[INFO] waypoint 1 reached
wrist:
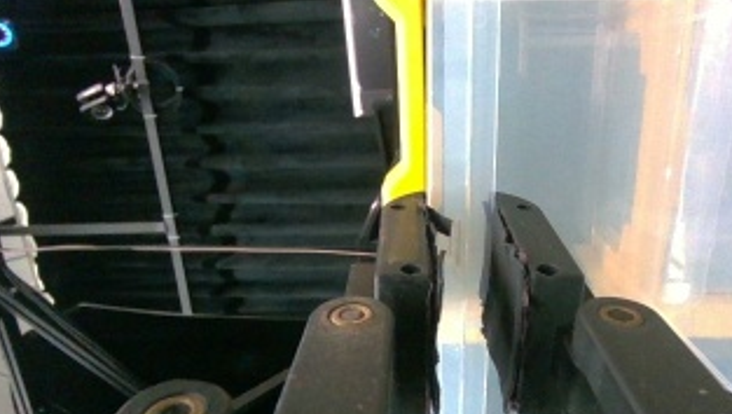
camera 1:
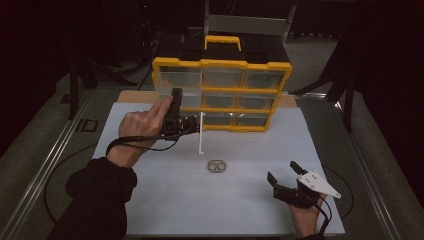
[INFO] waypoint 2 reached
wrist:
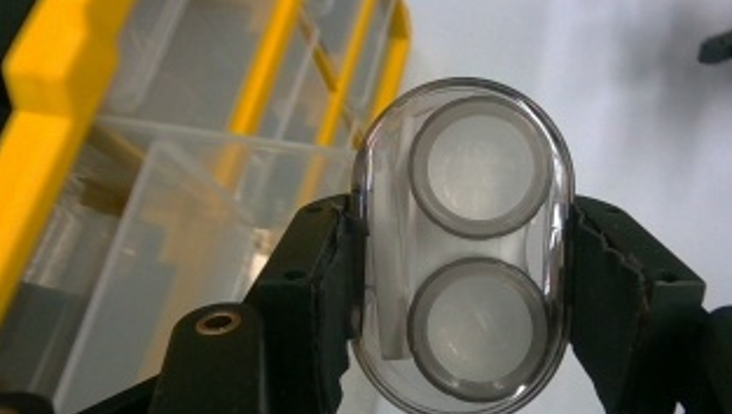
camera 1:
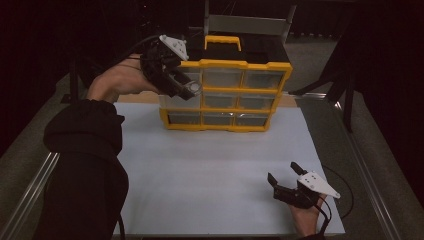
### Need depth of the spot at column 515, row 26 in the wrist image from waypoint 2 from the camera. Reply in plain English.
Around 49 cm.

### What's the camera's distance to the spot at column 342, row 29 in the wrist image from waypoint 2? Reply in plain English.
Around 35 cm.

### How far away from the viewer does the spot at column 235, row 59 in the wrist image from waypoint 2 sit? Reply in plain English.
The camera is 24 cm from the spot at column 235, row 59 in the wrist image from waypoint 2.

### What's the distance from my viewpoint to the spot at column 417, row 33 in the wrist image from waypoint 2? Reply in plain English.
50 cm.

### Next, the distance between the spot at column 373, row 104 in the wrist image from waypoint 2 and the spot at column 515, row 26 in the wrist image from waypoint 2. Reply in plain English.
It's about 17 cm.

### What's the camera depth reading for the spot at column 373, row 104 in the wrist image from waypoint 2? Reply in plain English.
It's 45 cm away.

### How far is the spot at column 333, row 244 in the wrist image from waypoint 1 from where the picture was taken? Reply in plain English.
218 cm or so.

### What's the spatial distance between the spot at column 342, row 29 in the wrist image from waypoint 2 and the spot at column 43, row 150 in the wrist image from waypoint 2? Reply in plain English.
Around 24 cm, point to point.

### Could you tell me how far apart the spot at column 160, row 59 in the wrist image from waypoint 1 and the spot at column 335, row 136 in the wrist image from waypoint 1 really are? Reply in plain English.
It's about 75 cm.

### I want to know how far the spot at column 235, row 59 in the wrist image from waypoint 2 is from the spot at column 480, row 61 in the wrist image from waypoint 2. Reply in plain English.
Estimated: 30 cm.

